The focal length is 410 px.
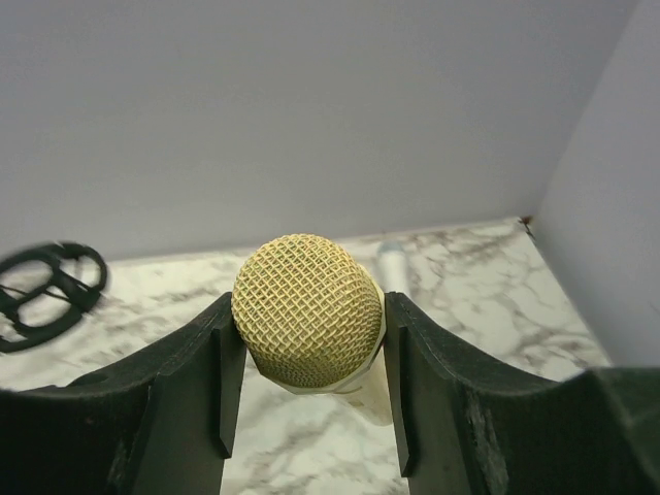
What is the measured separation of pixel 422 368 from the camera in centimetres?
9.0

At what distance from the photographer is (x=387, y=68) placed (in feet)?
1.621

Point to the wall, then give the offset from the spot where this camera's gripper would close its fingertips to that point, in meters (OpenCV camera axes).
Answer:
(309,103), offset (-0.023, -0.205, 0.365)

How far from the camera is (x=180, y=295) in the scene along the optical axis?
612mm

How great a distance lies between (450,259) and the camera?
2.148 ft

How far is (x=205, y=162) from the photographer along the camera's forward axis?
1.828 ft

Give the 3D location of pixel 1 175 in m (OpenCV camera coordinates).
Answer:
(-0.437, -0.097, 0.528)

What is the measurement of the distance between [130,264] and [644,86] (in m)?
0.759

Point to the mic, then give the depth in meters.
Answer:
[305, 297], 0.118 meters

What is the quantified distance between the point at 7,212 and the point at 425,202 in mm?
626

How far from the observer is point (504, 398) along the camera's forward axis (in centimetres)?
4.8

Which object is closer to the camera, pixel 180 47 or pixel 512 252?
pixel 180 47

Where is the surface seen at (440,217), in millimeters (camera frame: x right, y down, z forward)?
(186, -56, 697)

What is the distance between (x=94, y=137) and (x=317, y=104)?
285 millimetres

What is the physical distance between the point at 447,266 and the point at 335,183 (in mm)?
221

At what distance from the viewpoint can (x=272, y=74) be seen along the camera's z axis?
0.481 meters

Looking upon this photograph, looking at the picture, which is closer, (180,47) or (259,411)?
(180,47)

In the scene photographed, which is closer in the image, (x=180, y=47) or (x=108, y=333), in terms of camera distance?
(x=180, y=47)

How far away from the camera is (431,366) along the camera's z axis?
3.22 inches
